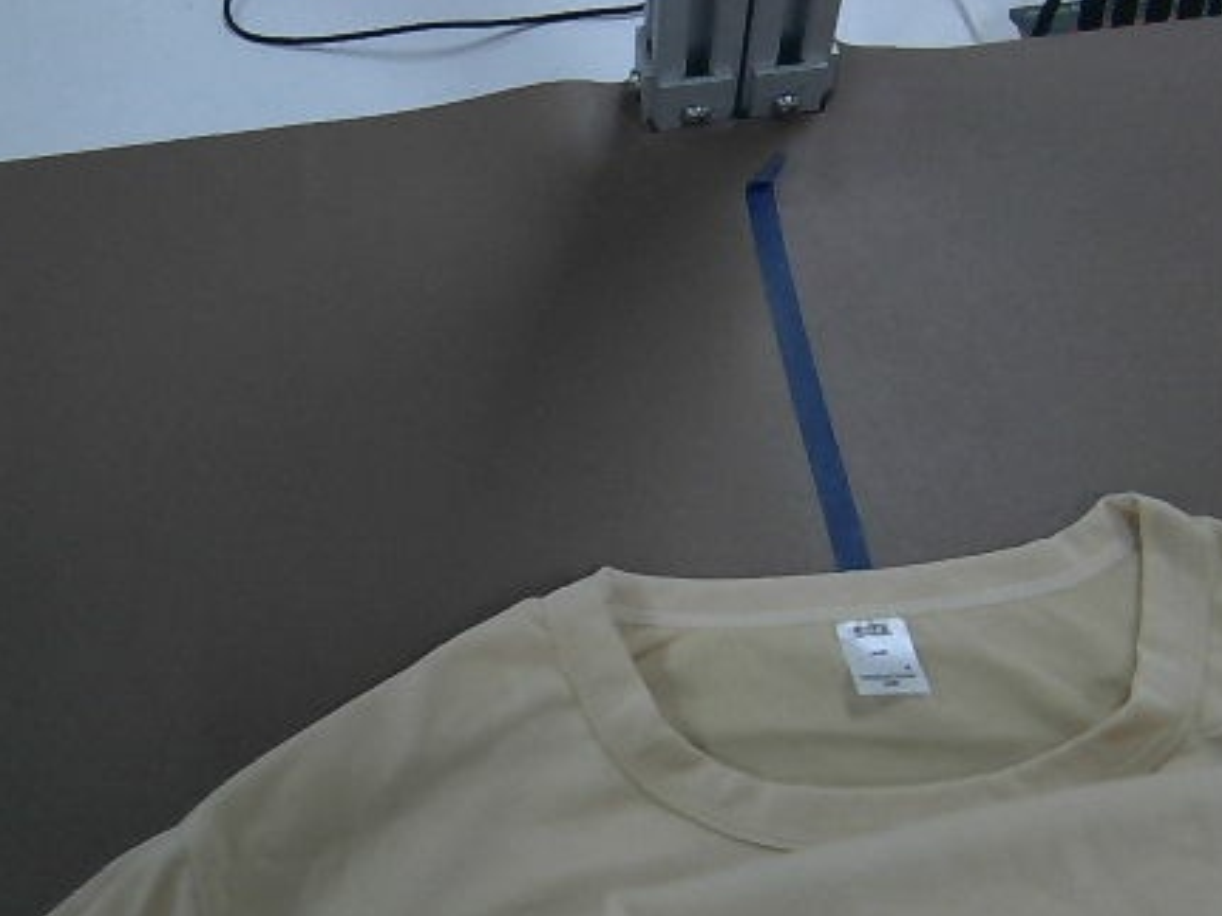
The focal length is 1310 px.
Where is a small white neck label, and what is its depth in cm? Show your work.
Location: (874, 645)
Opposite edges: (867, 619), (895, 693)
Size in pixels = sqrt((895 - 867)^2 + (693 - 619)^2) = 79 px
Actual size: about 2.3 cm
Depth = focal length * actual size / size in pixels = 1310 * 2.3 / 79 = 38.1 cm
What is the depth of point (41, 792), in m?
0.374
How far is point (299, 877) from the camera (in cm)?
35.5
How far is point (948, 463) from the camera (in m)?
0.405
